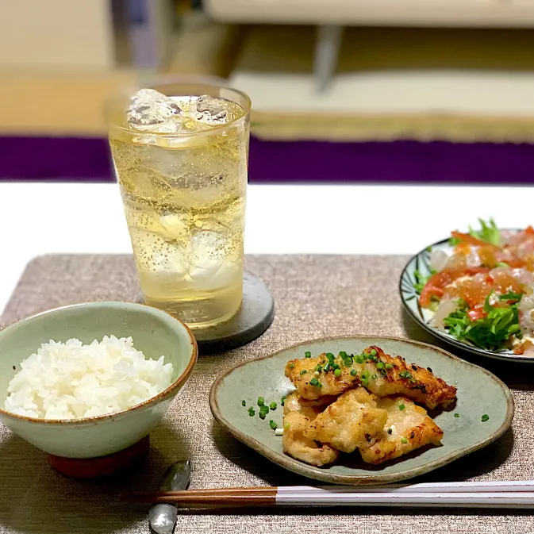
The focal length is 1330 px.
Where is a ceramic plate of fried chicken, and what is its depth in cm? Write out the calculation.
Pixel: (362, 408)
Opposite edges: (209, 403), (512, 410)
Size in pixels = √((512 - 209)² + (410 - 403)²) = 303 px
True size ≈ 16.7 cm
Distance from the camera = focal length · true size / size in pixels = 1330 · 16.7 / 303 = 73.3 cm
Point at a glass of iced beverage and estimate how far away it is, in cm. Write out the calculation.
Pixel: (184, 194)
Opposite edges: (174, 84), (198, 327)
Size in pixels = √((198 - 174)² + (327 - 84)²) = 244 px
True size ≈ 14.7 cm
Distance from the camera = focal length · true size / size in pixels = 1330 · 14.7 / 244 = 80.1 cm
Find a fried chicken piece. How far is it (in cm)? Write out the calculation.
Pixel: (404, 380)
Opposite edges: (362, 363), (454, 400)
Size in pixels = √((454 - 362)² + (400 - 363)²) = 99 px
True size ≈ 5.5 cm
Distance from the camera = focal length · true size / size in pixels = 1330 · 5.5 / 99 = 73.9 cm
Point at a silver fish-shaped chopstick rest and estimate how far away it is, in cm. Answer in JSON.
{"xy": [169, 510], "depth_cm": 68.9}
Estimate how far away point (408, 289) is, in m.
0.862
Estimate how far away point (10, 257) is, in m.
0.953
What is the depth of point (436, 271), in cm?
89.0
